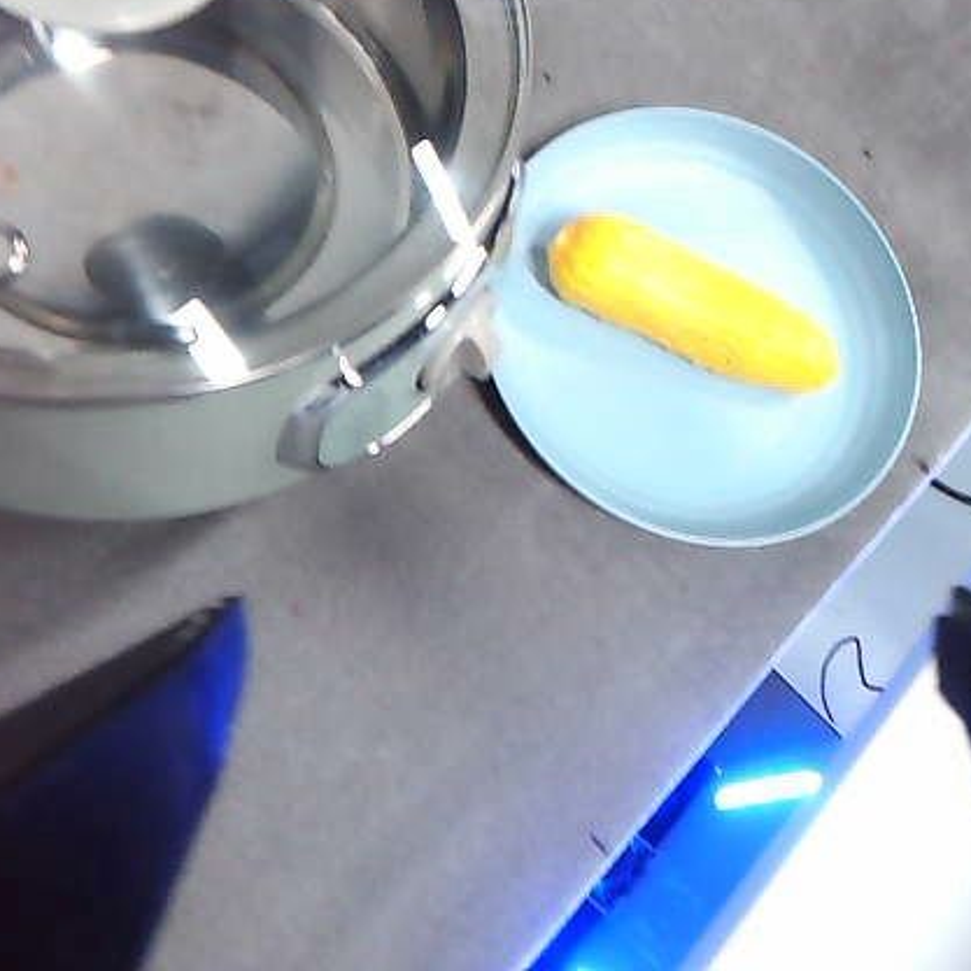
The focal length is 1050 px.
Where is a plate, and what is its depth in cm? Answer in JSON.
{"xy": [625, 448], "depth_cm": 43.2}
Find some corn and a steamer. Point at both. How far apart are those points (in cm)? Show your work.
Corn: at (692, 303), depth ≈ 42.8 cm
Steamer: at (91, 448), depth ≈ 28.1 cm
Difference in the image plane ≈ 18.1 cm
Depth difference = 42.8 − 28.1 = 14.7 cm
Total distance = √(difference in the image plane² + depth difference²) = √(18.1² + 14.7²) = 23.3 cm
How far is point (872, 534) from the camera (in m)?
0.455
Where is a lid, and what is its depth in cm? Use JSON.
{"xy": [185, 159], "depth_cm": 38.1}
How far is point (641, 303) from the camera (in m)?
0.426
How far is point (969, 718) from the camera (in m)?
0.106
